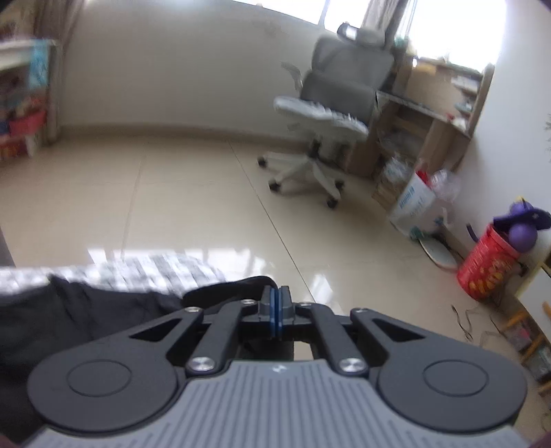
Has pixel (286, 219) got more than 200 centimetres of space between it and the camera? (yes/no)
No.
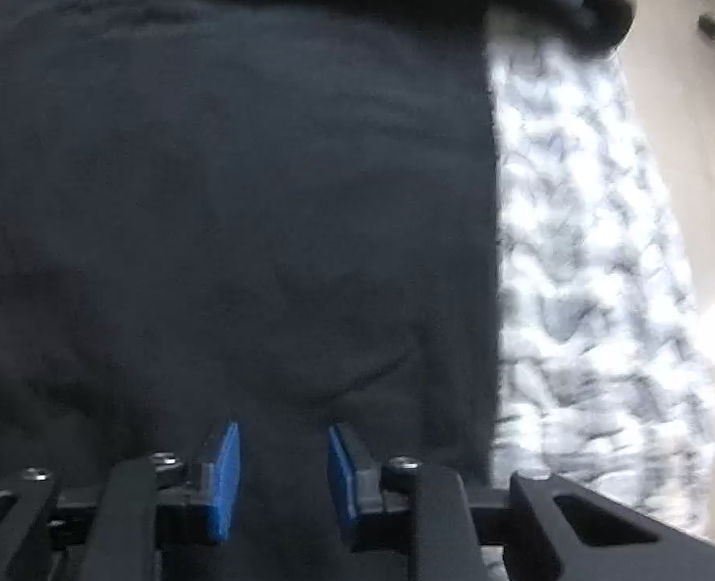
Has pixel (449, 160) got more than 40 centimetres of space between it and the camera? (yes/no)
No.
